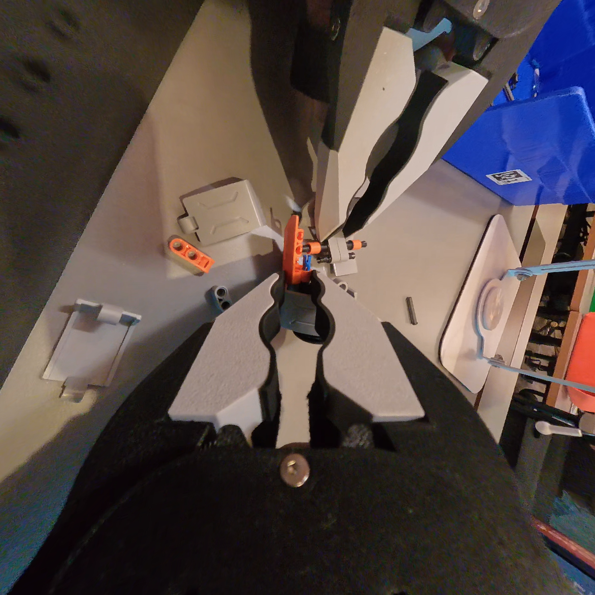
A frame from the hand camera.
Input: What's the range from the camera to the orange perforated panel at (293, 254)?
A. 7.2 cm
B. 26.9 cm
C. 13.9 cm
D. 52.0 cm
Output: C
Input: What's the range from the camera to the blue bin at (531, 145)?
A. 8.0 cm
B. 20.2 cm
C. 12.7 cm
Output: B
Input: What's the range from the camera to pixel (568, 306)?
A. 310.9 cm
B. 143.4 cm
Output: B
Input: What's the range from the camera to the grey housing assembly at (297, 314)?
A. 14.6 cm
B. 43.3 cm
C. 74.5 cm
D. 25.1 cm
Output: A
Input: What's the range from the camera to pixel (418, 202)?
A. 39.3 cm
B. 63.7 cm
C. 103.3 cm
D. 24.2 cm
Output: D
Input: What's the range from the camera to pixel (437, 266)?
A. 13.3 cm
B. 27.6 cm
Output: B
